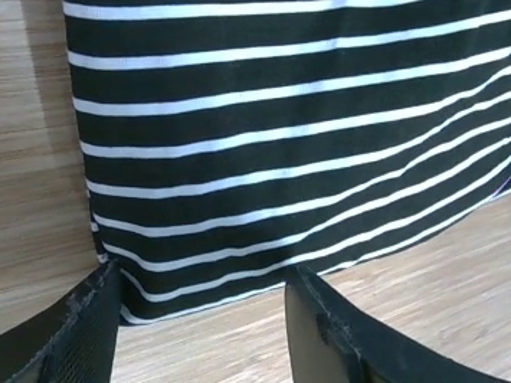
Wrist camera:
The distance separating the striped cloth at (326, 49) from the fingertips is 6.5 cm.
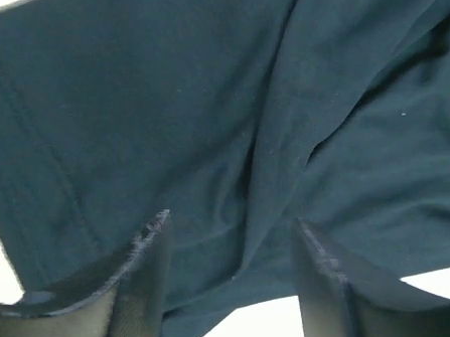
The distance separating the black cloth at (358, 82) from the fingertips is 9.3 cm.
